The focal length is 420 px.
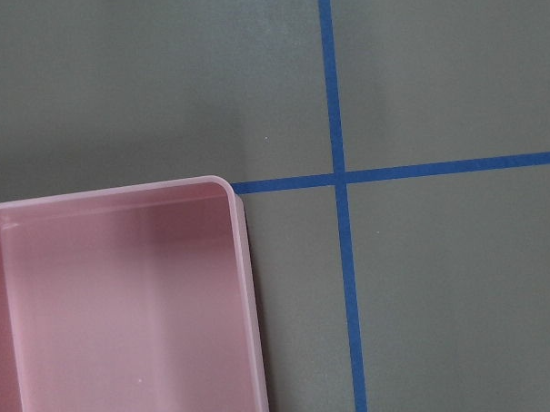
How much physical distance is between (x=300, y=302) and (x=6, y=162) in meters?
0.295

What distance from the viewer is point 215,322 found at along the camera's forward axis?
369mm

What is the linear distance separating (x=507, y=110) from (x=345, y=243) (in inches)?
6.93

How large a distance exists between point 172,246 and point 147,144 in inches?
3.67

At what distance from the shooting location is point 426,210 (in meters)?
0.359

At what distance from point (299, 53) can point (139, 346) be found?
29.3 cm

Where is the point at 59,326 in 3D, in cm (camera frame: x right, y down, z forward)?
(-19.4, 10.8, 37.7)

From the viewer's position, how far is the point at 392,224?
36.2 cm

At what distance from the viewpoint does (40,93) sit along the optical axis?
1.242 ft

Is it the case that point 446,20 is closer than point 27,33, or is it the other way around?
point 446,20

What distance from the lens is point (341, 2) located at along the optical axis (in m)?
0.361

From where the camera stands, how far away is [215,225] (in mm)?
368

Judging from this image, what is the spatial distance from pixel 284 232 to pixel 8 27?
1.032ft

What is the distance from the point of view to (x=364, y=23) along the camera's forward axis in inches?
14.16

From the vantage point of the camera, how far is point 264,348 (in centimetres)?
37.0

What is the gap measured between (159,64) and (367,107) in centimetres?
18.7

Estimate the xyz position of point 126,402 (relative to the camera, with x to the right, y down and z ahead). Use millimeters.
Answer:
(-132, 175, 375)

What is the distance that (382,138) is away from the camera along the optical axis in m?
0.361

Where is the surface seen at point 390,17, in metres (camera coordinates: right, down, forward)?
(0.099, -0.162, 0.358)
